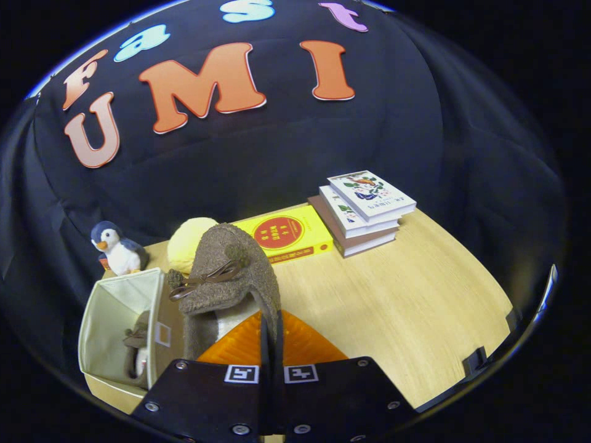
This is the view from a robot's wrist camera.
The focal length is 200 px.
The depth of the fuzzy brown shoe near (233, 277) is 13.6 centimetres.
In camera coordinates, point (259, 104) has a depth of 50.7 centimetres.
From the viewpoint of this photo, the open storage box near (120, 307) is 27.0 centimetres away.
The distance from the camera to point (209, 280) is 13.1 centimetres.
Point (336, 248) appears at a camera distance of 50.1 centimetres.
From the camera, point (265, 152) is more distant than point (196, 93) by 19.1 centimetres.
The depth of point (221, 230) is 18.0 centimetres.
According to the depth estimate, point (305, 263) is 47.3 centimetres from the camera.
